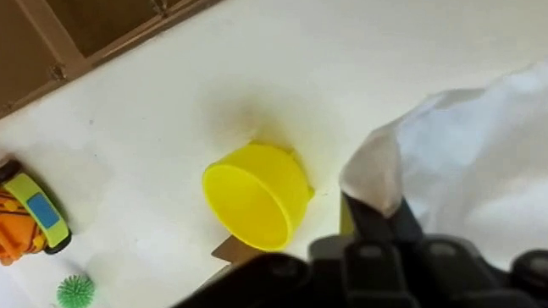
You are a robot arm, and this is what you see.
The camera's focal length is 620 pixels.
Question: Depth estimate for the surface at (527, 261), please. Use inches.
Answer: 4.8 inches, roughly.

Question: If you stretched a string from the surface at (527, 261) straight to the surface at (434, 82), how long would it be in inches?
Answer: Approximately 5.8 inches.

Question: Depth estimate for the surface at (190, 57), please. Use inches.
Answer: Roughly 13.6 inches.

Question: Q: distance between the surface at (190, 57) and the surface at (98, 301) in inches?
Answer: Approximately 18.2 inches.

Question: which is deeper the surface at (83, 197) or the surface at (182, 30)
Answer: That would be the surface at (83, 197).

